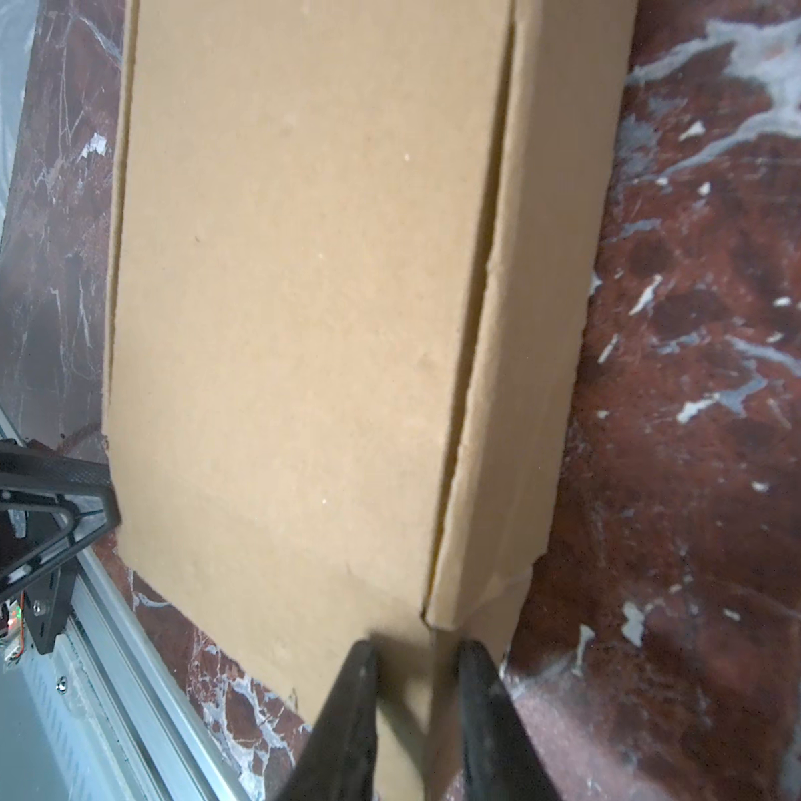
### Project the fingertip-to-lid seen at [308, 278] vector onto the approach axis: how long is it (centimeters)? Answer in a sentence.
Depth-wise, along the approach, the lid seen at [308, 278] lies in front of the fingers by 4.1 centimeters.

### The gripper must shift which way to line up with the lid seen at [308, 278], left or right? Answer in a sentence.
Relative to the gripper, the lid seen at [308, 278] is on the left.

